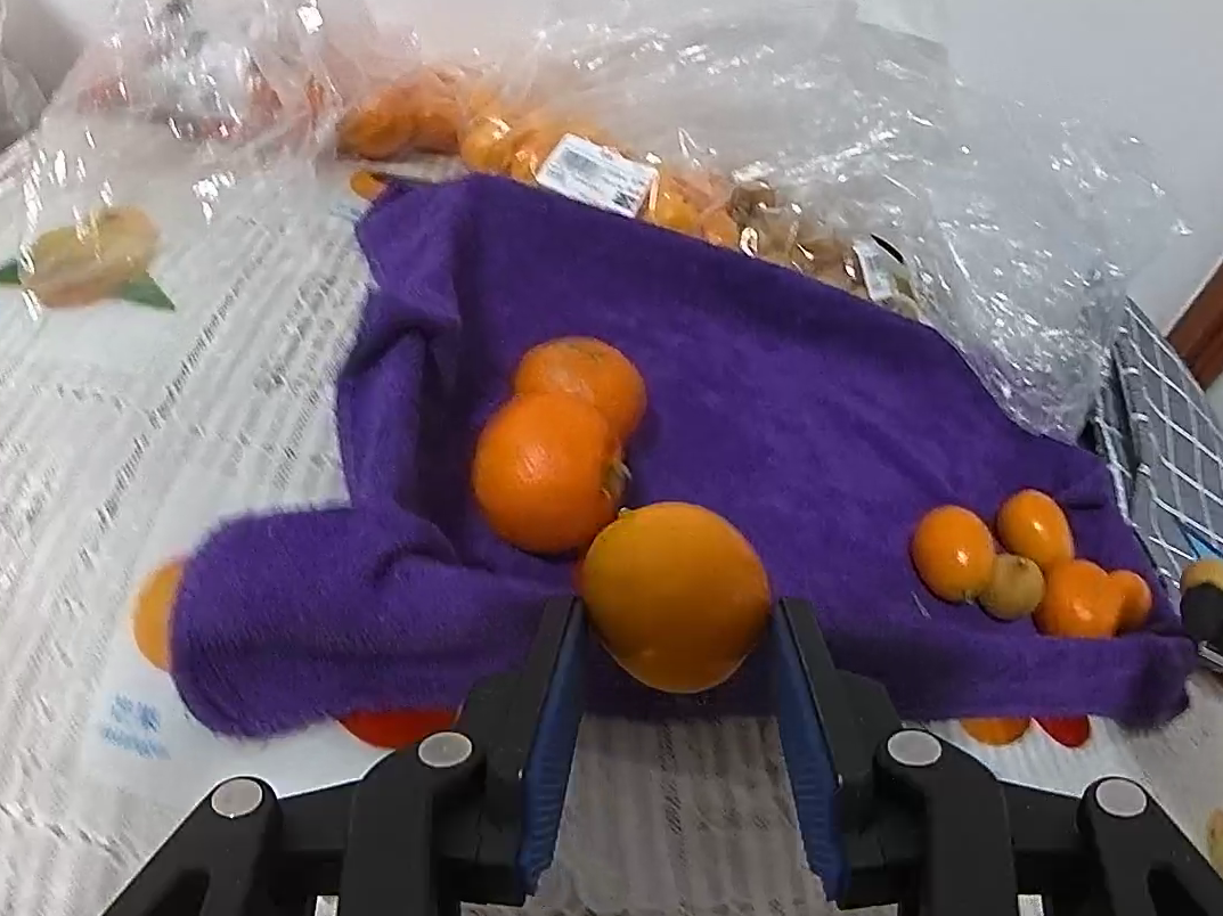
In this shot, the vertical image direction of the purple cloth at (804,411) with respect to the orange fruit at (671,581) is up.
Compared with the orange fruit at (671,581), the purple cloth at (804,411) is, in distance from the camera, farther.
